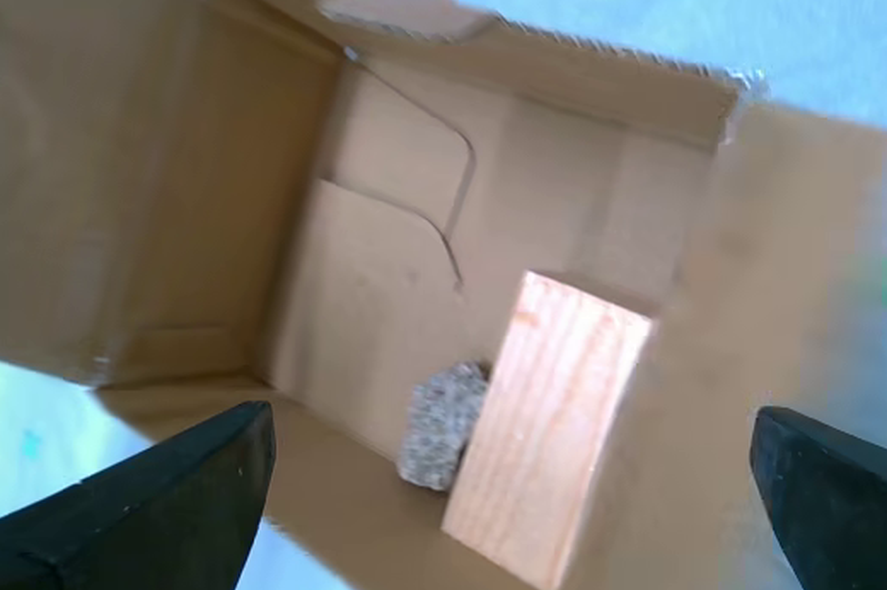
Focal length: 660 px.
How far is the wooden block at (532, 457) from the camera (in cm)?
28.4
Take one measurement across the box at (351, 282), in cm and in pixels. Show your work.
Physical span ~ 20.5 cm
Endpoints: (268, 512), (454, 3)
Span in pixels = sqrt((454 - 268)**2 + (512 - 3)**2) = 542 px
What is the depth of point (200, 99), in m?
0.297
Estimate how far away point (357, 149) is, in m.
0.359
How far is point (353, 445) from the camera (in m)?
0.351
